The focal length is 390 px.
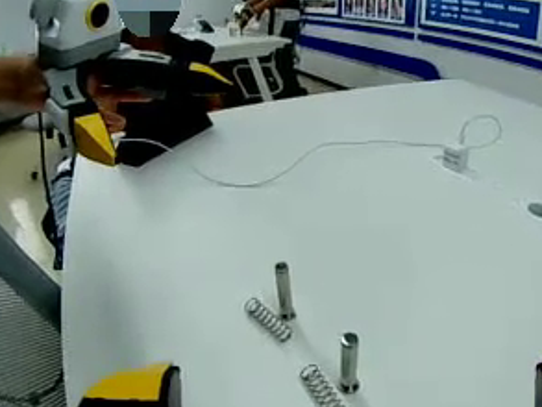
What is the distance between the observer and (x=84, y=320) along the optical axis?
0.353m

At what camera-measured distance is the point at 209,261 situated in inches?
16.82

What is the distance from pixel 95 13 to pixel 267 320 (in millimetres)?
308

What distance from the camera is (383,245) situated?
426 mm

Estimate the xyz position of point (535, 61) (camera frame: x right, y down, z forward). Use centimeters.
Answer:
(156.7, -87.1, 184.9)

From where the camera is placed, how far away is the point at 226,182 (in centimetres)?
59.4

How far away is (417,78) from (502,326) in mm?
3039

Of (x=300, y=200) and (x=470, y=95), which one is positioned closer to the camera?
(x=300, y=200)

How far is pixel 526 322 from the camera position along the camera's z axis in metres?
0.291

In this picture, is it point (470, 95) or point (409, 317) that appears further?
point (470, 95)

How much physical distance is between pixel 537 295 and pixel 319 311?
0.223 meters

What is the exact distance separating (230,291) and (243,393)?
12.1cm

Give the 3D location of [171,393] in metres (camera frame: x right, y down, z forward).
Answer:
(-0.030, 0.053, 0.099)

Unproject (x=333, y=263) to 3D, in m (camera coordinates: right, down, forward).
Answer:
(0.065, 0.064, 0.405)

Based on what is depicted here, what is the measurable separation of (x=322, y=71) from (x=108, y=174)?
4.079 metres

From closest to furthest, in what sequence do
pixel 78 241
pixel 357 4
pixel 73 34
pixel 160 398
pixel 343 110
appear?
pixel 160 398
pixel 73 34
pixel 78 241
pixel 343 110
pixel 357 4

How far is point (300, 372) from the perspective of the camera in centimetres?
28.8

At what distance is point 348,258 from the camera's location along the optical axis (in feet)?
1.352

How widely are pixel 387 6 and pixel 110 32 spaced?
10.807ft

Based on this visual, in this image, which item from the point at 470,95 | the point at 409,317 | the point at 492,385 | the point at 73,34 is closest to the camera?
the point at 492,385

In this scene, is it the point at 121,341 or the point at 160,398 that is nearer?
the point at 160,398

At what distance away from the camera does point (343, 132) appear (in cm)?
75.8

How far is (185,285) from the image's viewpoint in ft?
1.298
